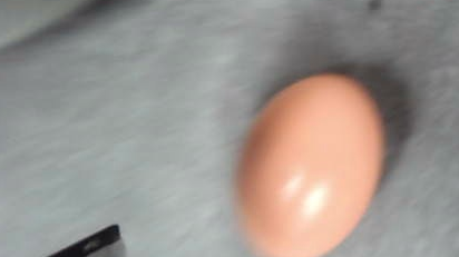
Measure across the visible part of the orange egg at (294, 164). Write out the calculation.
True size ≈ 4.1 cm
Edges: (244, 148), (373, 191)
Size in the image = √((373 - 244)² + (191 - 148)²) = 136 px
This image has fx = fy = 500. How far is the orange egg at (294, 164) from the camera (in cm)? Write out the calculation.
Depth = focal length · true size / size in the image = 500 · 4.1 / 136 = 15.1 cm
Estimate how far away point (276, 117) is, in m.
0.15
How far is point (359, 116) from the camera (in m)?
0.15
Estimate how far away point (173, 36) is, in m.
0.18
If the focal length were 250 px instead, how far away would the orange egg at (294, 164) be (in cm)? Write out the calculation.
Depth = focal length · true size / size in the image = 250 · 4.1 / 136 = 7.5 cm
